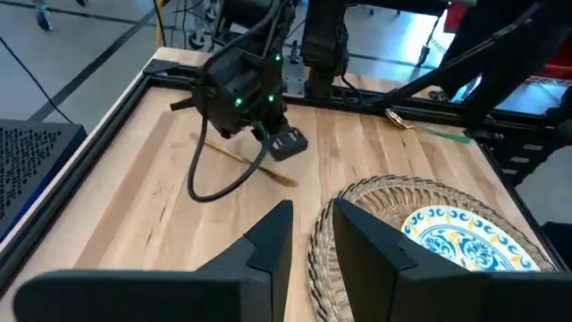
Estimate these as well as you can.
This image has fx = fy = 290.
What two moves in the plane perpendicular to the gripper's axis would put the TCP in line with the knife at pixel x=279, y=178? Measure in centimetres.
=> 2.7 centimetres to the left and 13.3 centimetres down
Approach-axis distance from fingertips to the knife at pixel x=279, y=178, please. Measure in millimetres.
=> 354 millimetres
